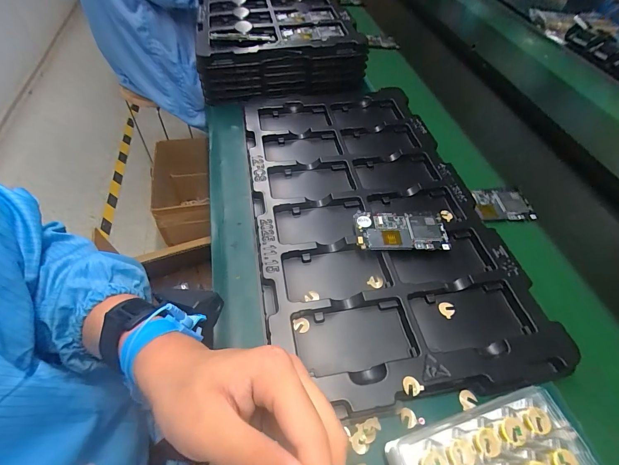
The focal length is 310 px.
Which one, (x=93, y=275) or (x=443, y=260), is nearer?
(x=93, y=275)

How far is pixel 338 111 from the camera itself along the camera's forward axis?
62.9 centimetres

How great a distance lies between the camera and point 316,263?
0.415 meters

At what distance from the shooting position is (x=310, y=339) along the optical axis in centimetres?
35.6

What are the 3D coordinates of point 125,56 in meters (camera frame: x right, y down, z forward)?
(-0.560, -0.536, 0.956)

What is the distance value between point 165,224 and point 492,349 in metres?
0.926

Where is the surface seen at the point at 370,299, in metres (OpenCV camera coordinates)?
(0.074, 0.081, 0.376)

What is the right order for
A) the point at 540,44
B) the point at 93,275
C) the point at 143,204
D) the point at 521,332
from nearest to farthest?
the point at 93,275 < the point at 521,332 < the point at 540,44 < the point at 143,204

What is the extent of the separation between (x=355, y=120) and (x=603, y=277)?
0.894m

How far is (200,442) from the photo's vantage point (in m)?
0.170

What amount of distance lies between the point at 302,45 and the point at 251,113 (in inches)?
6.51

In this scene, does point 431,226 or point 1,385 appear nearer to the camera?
point 1,385

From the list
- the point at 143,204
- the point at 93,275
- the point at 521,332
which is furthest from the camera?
the point at 143,204

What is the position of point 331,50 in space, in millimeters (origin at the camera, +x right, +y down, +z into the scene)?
(44, -359, 616)

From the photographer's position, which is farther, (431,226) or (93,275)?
(431,226)

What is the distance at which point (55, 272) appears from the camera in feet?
0.973

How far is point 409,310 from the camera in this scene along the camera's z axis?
1.212ft

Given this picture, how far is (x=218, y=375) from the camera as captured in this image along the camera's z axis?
195mm

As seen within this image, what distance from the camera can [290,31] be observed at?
666 mm

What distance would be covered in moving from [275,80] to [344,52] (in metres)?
0.146

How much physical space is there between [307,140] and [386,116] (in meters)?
0.183

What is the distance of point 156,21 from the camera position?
910 mm

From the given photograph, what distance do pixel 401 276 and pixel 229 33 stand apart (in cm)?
58.8
